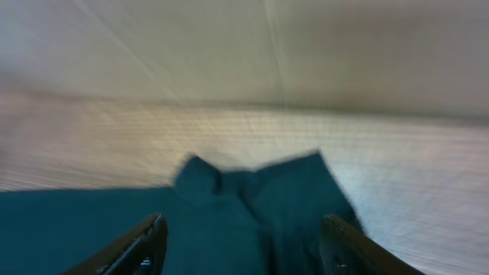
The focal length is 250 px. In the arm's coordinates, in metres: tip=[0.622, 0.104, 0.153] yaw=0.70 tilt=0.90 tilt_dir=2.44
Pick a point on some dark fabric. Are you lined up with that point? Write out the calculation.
Dark fabric: pixel (243, 215)
Where the gripper would land if lowered vertically: (277, 245)
Gap right in the picture ≈ -0.033 m
Gap up in the picture ≈ 0.028 m
Picture right, in the arm's axes = (cos(yaw), sin(yaw)) = (cos(0.70), sin(0.70)) = (0.765, 0.644)
Picture up, in the arm's axes = (-sin(yaw), cos(yaw)) = (-0.644, 0.765)
Move = gap right * picture right + gap up * picture up = -0.033 * (0.765, 0.644) + 0.028 * (-0.644, 0.765) = (-0.043, 0.000) m
New position = tip + move = (0.622, 0.104) + (-0.043, 0.000) = (0.579, 0.104) m
Length of the move = sqrt((-0.043)^2 + 0.000^2) = 0.043 m
Lined up (within 0.02 m)? 0.043 >= 0.02, so no
